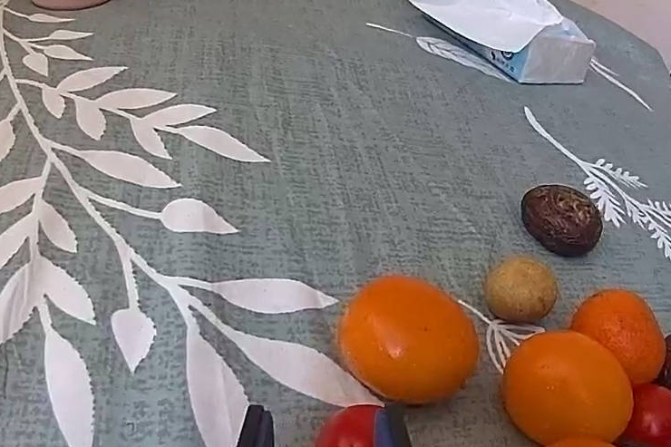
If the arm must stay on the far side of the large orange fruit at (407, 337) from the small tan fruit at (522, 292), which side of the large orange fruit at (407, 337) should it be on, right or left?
left
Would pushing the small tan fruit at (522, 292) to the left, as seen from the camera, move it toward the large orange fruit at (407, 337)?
yes
